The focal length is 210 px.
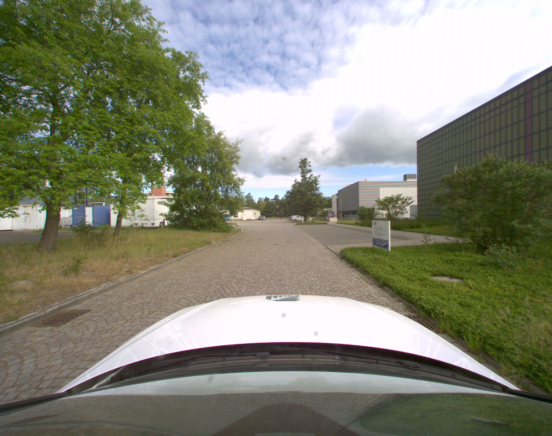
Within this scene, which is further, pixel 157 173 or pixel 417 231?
pixel 417 231

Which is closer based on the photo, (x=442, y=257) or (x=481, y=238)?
(x=442, y=257)

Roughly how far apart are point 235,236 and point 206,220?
256cm

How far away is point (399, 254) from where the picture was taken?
6.75 meters

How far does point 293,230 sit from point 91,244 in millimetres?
16956

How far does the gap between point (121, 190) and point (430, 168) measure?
92.8 ft

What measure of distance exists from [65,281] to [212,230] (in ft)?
37.2

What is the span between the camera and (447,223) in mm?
8044

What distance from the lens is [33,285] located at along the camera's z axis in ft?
13.2

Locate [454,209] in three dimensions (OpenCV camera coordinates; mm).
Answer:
(5791, -238, 6852)

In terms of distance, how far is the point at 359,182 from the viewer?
45491 millimetres

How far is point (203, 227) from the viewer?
15.7 meters

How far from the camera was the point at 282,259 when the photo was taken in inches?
292

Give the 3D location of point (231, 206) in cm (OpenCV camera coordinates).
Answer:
(-430, -92, 1834)

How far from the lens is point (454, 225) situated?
6.87m

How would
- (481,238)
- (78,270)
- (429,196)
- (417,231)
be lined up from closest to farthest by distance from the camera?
(78,270) < (481,238) < (429,196) < (417,231)

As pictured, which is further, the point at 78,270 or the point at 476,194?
the point at 476,194

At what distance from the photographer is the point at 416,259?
6.04 metres

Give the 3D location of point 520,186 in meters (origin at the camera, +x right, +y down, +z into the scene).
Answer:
(6.60, -0.83, 5.66)

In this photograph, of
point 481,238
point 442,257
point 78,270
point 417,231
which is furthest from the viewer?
point 417,231

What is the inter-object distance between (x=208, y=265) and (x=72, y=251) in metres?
4.66

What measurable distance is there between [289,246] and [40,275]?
27.7ft

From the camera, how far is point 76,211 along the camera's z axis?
933 inches
